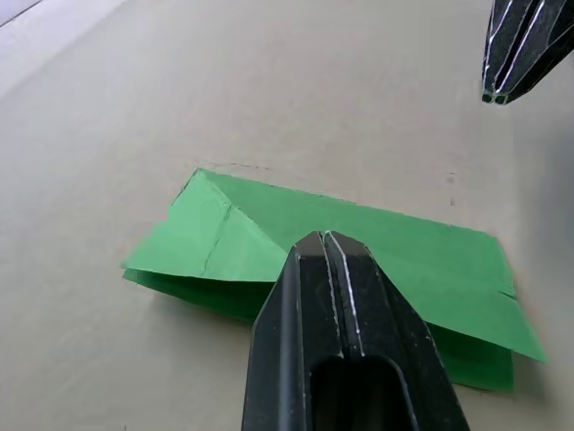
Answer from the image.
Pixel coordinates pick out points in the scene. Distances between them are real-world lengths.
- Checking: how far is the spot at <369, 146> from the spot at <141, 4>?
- 19.7 cm
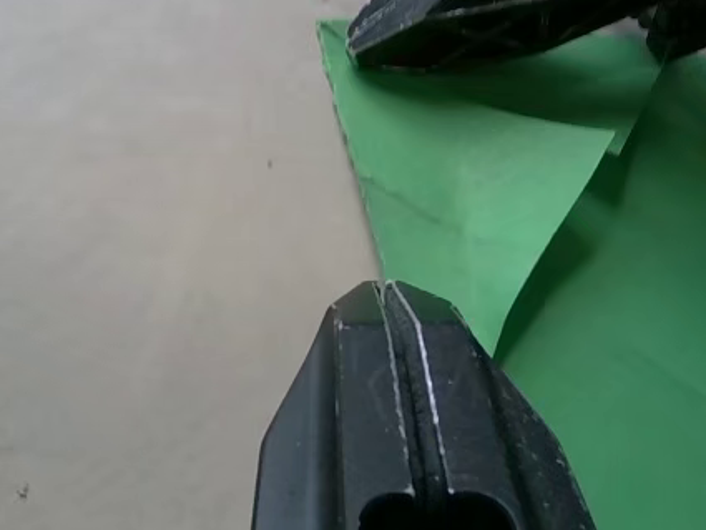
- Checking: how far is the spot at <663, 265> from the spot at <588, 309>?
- 2.1 cm
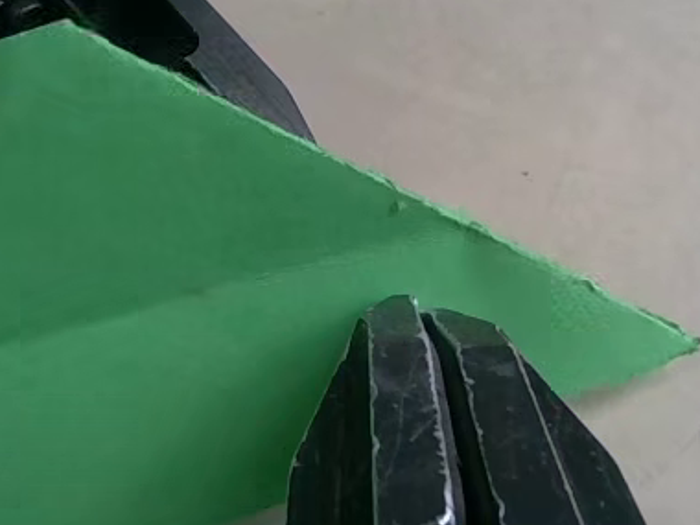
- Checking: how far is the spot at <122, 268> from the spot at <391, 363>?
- 3.9 cm
